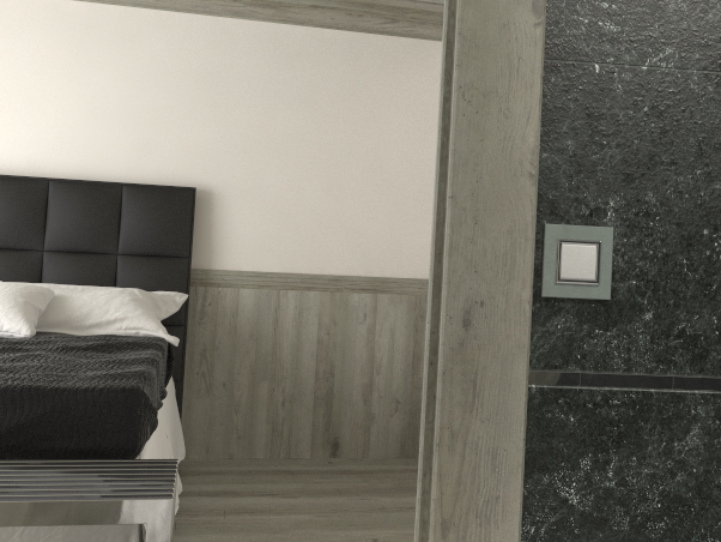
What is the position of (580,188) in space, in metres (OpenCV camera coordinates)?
(0.39, -0.14, 1.82)

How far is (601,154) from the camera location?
1816 millimetres

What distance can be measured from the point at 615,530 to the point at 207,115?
514 centimetres

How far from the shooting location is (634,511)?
1.82m

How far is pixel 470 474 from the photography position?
1813mm

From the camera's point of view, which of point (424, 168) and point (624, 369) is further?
point (424, 168)

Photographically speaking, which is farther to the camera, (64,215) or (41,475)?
(64,215)

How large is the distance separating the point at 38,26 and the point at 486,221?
17.2 ft

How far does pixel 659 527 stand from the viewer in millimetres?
1820

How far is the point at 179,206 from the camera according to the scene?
21.1 ft

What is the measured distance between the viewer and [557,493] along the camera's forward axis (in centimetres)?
183

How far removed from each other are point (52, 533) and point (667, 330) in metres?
2.49

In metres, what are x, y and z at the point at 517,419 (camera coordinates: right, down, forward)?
(0.27, 0.26, 1.81)

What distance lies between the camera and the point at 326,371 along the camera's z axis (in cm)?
670

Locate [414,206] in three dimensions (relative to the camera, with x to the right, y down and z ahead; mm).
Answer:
(353, -413, 6763)

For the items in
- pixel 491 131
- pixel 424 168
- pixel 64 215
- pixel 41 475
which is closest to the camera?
pixel 491 131

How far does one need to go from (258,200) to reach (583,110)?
492 cm

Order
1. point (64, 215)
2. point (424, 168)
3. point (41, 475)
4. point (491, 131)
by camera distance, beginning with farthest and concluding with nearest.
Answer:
point (424, 168) → point (64, 215) → point (41, 475) → point (491, 131)

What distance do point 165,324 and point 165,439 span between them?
148 cm

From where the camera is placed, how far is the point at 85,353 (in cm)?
483

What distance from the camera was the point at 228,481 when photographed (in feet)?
19.7

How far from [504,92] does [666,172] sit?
0.32 meters
